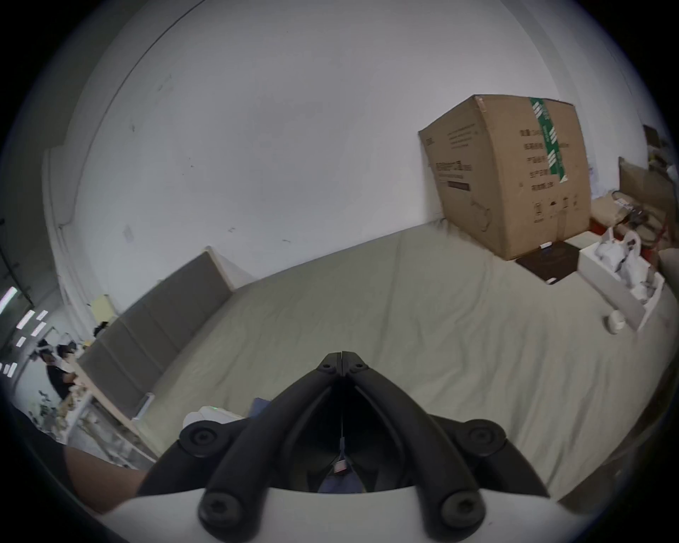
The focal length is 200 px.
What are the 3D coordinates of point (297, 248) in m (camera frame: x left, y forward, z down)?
(0.258, 1.203, -0.144)

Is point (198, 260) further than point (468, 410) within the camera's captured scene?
Yes

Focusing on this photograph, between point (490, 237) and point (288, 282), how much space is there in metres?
0.934

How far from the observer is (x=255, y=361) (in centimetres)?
53.8

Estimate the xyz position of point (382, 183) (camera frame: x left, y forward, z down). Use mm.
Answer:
(-229, 989, -472)

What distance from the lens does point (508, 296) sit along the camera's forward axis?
14.60 inches

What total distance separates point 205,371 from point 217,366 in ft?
0.218

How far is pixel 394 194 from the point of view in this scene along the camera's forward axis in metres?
1.011

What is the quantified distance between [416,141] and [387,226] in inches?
19.89

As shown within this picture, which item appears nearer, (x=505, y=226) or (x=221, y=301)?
(x=505, y=226)

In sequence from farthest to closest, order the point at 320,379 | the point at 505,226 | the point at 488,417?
the point at 505,226 → the point at 488,417 → the point at 320,379

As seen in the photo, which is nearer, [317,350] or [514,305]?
[514,305]

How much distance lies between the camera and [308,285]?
893mm

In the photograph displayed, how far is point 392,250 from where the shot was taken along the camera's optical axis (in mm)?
872

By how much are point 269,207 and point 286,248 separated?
274 mm

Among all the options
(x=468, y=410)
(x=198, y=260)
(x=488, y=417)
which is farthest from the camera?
(x=198, y=260)

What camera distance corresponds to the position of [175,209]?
115.0 centimetres

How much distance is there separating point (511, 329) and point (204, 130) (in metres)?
1.697

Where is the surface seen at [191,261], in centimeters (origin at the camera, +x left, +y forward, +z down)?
(95.6, 107.1, -7.0)

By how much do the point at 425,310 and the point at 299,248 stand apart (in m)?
0.899

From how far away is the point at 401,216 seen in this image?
105.7cm

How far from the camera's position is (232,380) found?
19.21 inches

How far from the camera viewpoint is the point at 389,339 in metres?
0.436
